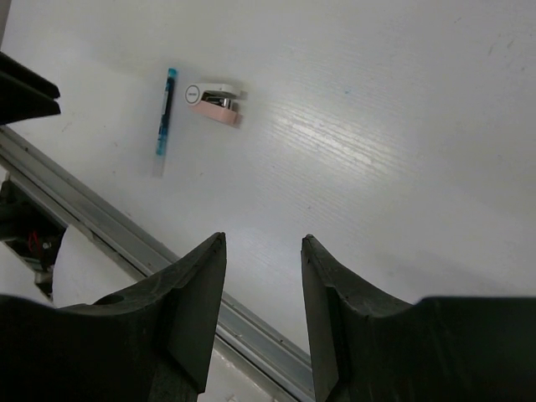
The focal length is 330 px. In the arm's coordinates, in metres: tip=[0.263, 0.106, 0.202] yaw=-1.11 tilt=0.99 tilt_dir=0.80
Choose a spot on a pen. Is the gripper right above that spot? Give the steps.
Pen: at (172, 73)
Spot straight below the gripper: (359, 225)
Offset right in the picture ≈ -0.234 m
Offset up in the picture ≈ 0.189 m
Picture right, in the arm's axes = (cos(yaw), sin(yaw)) = (cos(-1.11), sin(-1.11)) = (0.445, -0.896)
Picture up, in the arm's axes = (-sin(yaw), cos(yaw)) = (0.896, 0.445)
Move = offset right × picture right + offset up × picture up = -0.234 × (0.445, -0.896) + 0.189 × (0.896, 0.445) = (0.065, 0.294) m
Goal = tip + move = (0.263, 0.106) + (0.065, 0.294) = (0.328, 0.400) m
Length of the move = √(0.065² + 0.294²) = 0.301 m
Lined up (within 0.02 m)? 0.301 ≥ 0.02, so no
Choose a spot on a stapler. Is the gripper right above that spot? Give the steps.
Stapler: at (209, 100)
Spot straight below the gripper: (359, 225)
Offset right in the picture ≈ -0.164 m
Offset up in the picture ≈ 0.140 m
Picture right, in the arm's axes = (cos(yaw), sin(yaw)) = (cos(-1.11), sin(-1.11)) = (0.445, -0.896)
Picture up, in the arm's axes = (-sin(yaw), cos(yaw)) = (0.896, 0.445)
Move = offset right × picture right + offset up × picture up = -0.164 × (0.445, -0.896) + 0.140 × (0.896, 0.445) = (0.052, 0.209) m
Goal = tip + move = (0.263, 0.106) + (0.052, 0.209) = (0.315, 0.315) m
Length of the move = √(0.052² + 0.209²) = 0.215 m
Lined up (within 0.02 m)? 0.215 ≥ 0.02, so no
